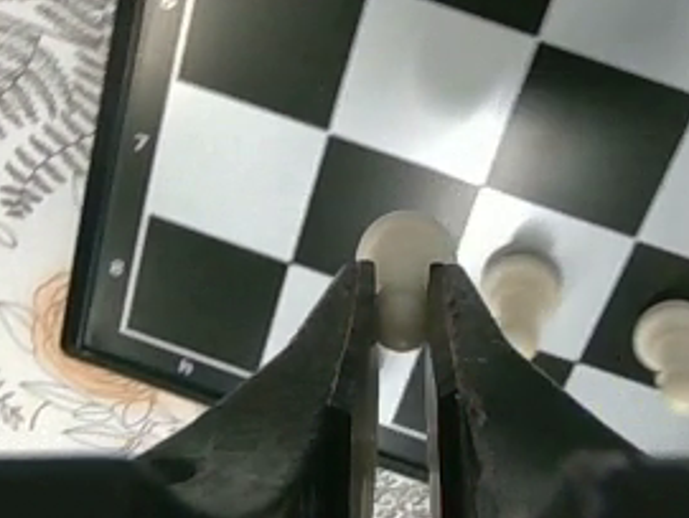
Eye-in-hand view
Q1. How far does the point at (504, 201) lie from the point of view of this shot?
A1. 19.3 cm

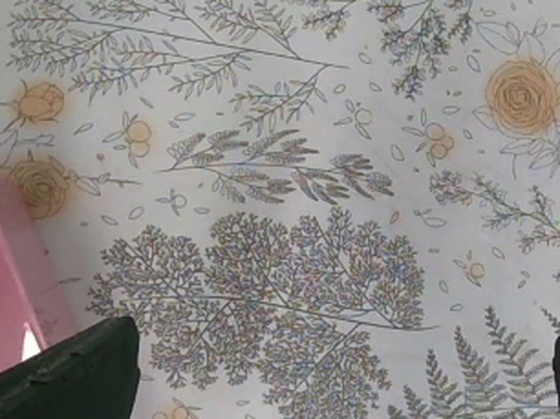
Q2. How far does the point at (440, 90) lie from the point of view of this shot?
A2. 35.6 cm

